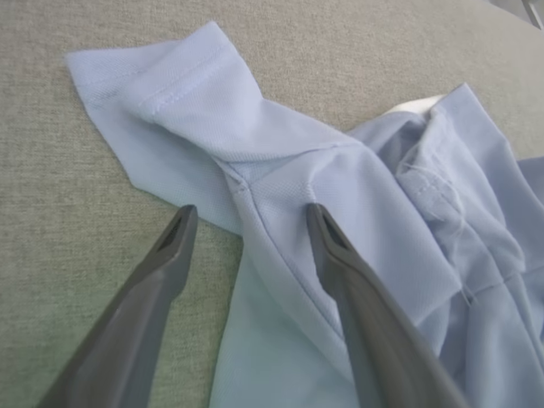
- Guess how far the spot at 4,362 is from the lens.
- 8.3 centimetres
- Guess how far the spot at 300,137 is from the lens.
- 12.3 centimetres
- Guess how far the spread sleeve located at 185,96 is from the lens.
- 11.4 centimetres
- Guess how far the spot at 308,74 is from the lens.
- 16.4 centimetres
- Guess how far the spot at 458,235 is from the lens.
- 15.0 centimetres
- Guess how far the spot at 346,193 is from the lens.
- 12.9 centimetres
